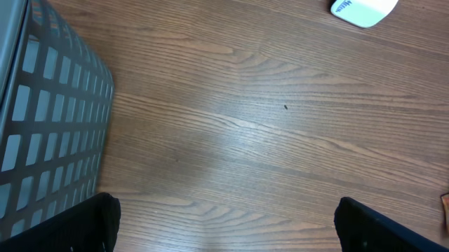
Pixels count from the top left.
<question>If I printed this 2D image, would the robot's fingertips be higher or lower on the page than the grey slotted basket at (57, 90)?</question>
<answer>Lower.</answer>
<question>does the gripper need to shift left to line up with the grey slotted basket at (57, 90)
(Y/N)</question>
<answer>Y.</answer>
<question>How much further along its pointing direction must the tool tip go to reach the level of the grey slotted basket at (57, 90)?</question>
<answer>130 mm.</answer>
